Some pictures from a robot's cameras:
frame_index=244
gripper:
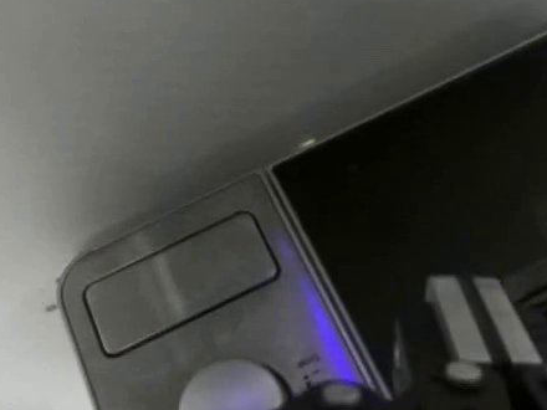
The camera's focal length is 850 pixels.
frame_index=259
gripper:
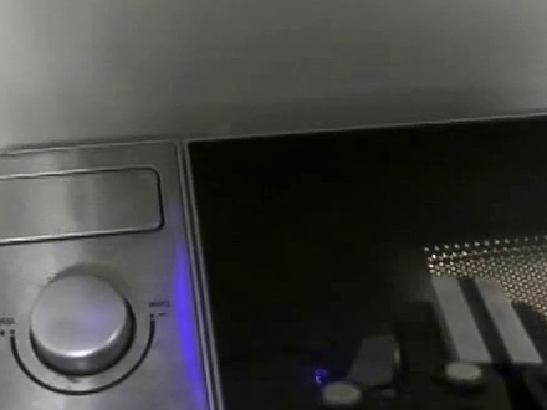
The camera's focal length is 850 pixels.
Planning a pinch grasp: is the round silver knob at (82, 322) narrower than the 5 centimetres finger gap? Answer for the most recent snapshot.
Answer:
Yes
